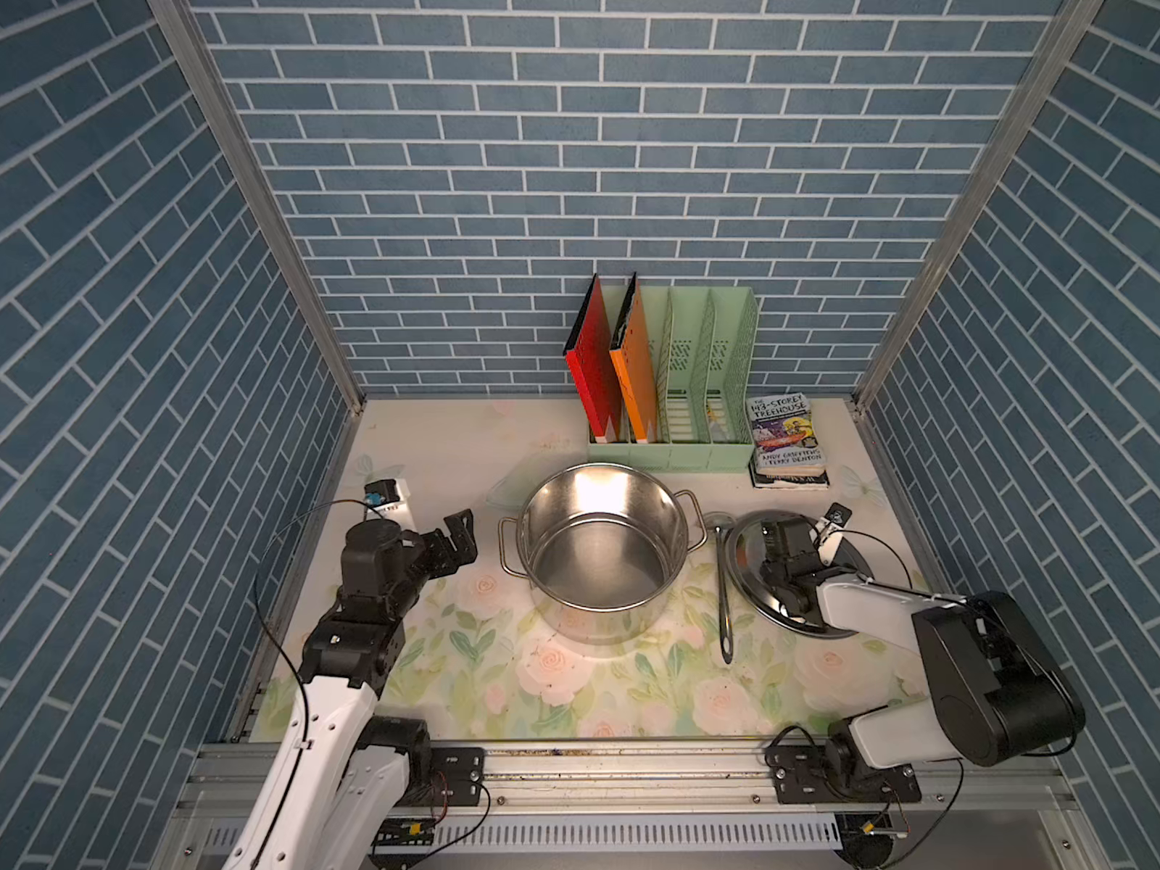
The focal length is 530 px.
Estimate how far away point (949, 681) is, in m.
0.462
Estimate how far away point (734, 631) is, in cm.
88.4
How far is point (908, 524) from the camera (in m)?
1.079
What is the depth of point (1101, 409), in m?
0.693
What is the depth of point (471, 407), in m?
1.218
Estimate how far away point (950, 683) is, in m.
0.460
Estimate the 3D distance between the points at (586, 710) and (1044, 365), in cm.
84.7
